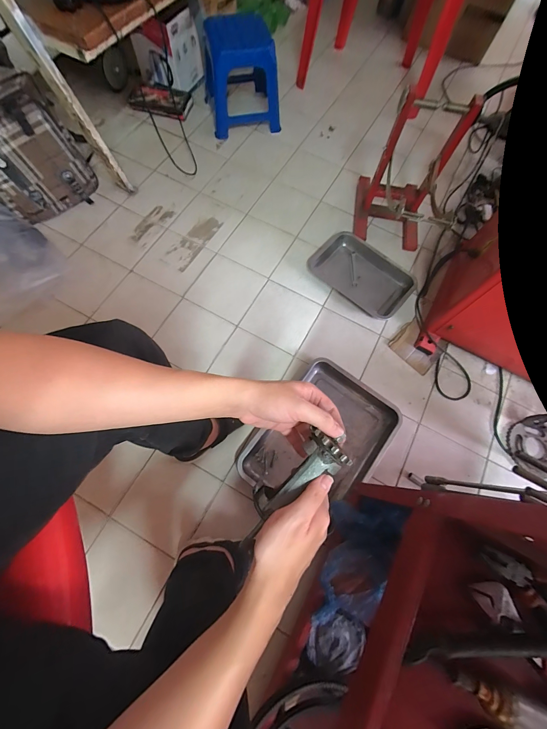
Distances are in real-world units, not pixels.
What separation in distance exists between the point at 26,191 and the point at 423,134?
4.599 feet

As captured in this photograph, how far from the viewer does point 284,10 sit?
4.162ft

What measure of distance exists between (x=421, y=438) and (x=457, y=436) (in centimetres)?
9.8

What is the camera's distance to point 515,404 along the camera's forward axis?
2.660 feet

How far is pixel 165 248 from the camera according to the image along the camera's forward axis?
95.4cm

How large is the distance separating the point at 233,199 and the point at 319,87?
668 millimetres

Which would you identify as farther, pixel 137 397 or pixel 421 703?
pixel 421 703

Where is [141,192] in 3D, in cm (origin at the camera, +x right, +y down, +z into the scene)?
(-46.1, -60.0, 102.0)

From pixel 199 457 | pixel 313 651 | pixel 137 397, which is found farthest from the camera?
pixel 199 457

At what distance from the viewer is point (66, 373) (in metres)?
0.254

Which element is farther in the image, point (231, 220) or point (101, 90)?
point (101, 90)

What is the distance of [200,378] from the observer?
0.304 metres

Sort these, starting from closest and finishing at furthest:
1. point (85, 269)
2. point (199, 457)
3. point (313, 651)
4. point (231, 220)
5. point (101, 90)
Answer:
point (313, 651), point (199, 457), point (85, 269), point (231, 220), point (101, 90)

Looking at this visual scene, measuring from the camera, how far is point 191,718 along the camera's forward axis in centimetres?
20.6

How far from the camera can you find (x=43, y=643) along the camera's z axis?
0.985ft

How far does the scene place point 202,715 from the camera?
0.678 ft

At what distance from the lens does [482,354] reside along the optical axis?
0.836 metres

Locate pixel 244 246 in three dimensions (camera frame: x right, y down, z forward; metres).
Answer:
(-0.098, -0.394, 0.970)

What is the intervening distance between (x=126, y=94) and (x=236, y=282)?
3.087 ft

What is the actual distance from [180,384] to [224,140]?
1.177 meters

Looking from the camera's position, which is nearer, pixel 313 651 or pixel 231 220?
pixel 313 651

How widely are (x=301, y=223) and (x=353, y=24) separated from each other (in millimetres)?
1051

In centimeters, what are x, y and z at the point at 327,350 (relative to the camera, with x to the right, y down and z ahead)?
(16.2, -4.2, 86.5)
